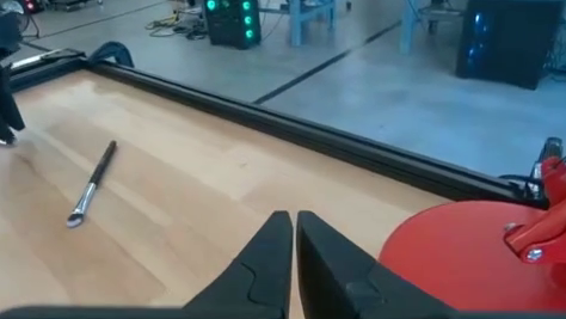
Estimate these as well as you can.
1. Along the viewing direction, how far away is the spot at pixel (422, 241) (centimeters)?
23.9cm.
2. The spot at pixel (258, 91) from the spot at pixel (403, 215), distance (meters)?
2.039m.
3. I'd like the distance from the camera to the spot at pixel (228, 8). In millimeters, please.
2621mm.
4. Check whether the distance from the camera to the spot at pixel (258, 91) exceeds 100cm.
Yes.
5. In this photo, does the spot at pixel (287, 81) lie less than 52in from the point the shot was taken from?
No.
